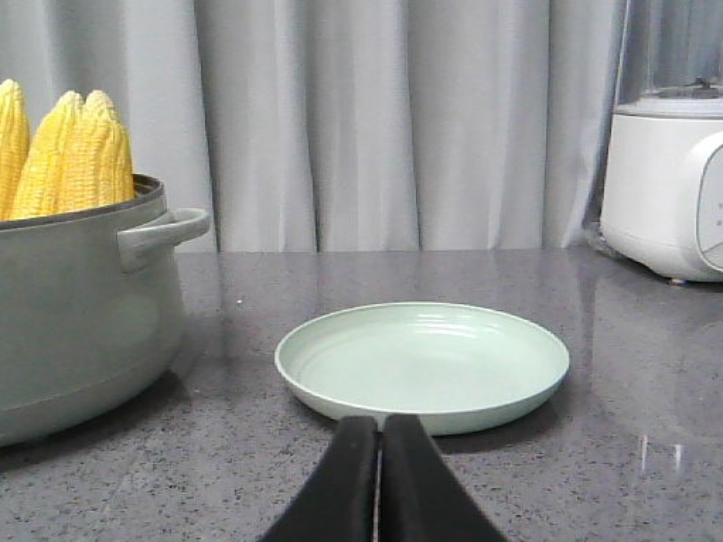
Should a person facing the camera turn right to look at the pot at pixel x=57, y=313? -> yes
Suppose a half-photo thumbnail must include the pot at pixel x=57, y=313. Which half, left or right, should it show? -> left
